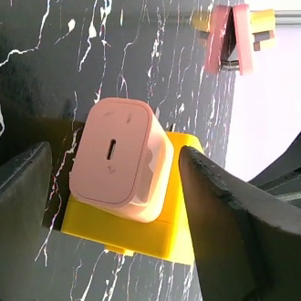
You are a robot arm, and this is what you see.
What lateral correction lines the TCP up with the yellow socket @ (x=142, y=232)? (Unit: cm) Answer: Right by 1.2 cm.
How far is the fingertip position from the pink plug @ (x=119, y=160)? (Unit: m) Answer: 0.018 m.
